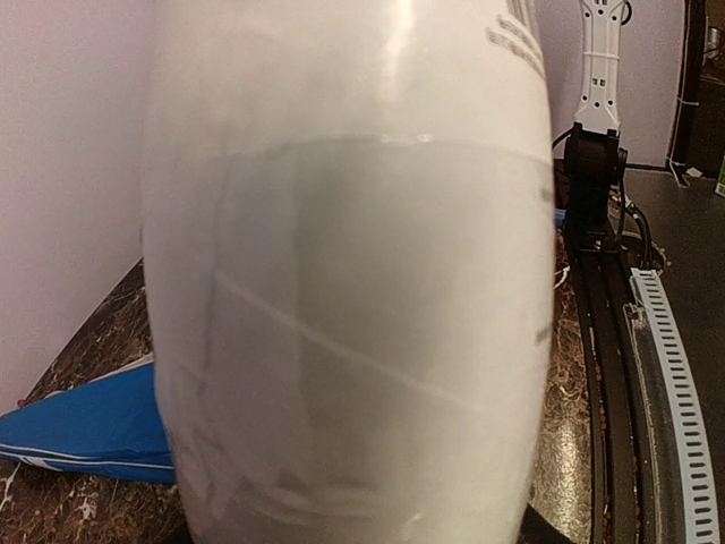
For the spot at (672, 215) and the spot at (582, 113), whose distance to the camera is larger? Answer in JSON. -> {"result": "spot at (672, 215)"}
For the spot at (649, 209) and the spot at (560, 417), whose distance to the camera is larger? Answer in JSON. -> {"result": "spot at (649, 209)"}
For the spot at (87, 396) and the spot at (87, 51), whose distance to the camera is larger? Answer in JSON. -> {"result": "spot at (87, 51)"}
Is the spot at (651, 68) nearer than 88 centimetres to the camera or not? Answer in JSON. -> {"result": true}
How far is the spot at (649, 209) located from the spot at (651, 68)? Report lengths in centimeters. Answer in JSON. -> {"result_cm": 28.5}
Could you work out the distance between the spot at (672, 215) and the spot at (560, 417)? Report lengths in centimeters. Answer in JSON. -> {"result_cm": 44.1}
